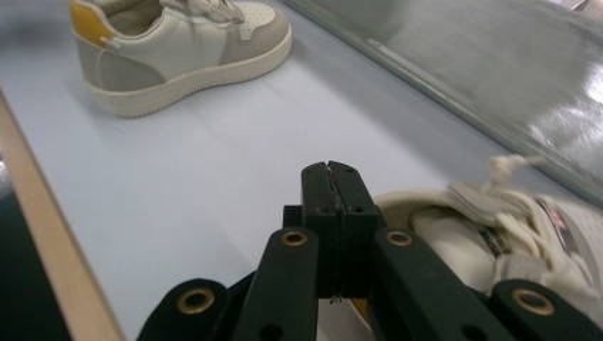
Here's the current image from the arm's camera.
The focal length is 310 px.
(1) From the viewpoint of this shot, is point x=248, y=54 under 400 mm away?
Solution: yes
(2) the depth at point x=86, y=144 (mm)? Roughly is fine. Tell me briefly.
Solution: Somewhere near 204 mm.
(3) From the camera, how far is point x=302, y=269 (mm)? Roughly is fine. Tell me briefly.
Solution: Estimated at 62 mm.
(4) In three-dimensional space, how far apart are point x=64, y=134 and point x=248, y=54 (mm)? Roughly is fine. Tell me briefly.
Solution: Best guess: 138 mm.
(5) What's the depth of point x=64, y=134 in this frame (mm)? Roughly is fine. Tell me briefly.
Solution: It's roughly 208 mm from the lens.
